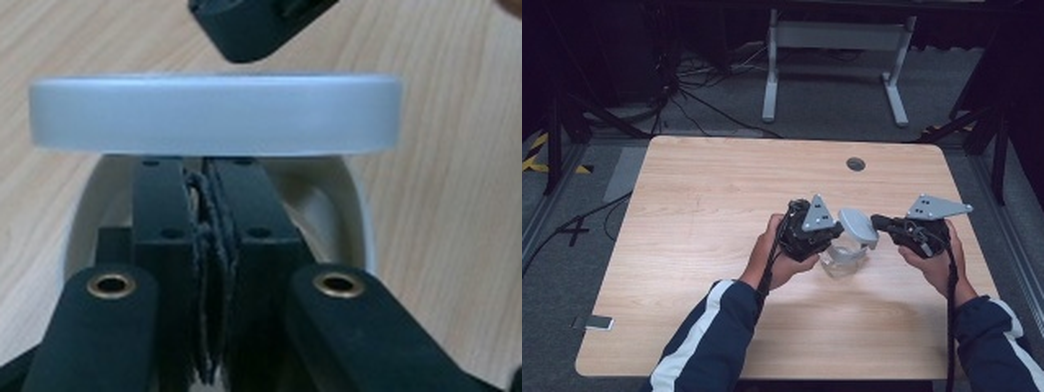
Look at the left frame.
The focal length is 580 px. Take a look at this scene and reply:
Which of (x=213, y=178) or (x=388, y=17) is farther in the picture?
(x=388, y=17)

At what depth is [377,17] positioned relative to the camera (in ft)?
1.29

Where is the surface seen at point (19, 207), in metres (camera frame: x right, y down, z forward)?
(-0.123, 0.006, 0.278)

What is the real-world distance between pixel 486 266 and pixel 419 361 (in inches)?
8.45

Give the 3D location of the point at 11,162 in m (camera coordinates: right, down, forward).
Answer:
(-0.137, -0.019, 0.299)

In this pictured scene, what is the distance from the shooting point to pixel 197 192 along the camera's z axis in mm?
102

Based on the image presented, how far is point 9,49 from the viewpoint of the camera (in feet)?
1.22

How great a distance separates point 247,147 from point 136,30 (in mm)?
340

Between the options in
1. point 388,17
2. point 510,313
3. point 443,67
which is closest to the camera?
point 510,313

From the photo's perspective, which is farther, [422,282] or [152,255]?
[422,282]

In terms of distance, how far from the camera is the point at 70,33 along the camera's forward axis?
383 mm

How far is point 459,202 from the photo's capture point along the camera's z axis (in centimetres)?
28.8

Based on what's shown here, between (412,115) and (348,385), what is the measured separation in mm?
283

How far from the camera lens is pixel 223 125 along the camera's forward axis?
71 mm

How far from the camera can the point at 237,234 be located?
0.08 metres

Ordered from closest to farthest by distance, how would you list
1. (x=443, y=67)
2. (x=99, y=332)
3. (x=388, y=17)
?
(x=99, y=332), (x=443, y=67), (x=388, y=17)

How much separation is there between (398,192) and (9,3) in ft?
1.03

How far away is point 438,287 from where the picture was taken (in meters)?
0.26

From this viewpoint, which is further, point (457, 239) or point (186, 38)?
point (186, 38)

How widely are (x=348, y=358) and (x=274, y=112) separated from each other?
1.17 inches

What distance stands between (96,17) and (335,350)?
38.1cm

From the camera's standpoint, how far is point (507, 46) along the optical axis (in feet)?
1.22

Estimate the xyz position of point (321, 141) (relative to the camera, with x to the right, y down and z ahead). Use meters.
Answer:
(0.007, -0.007, 0.075)
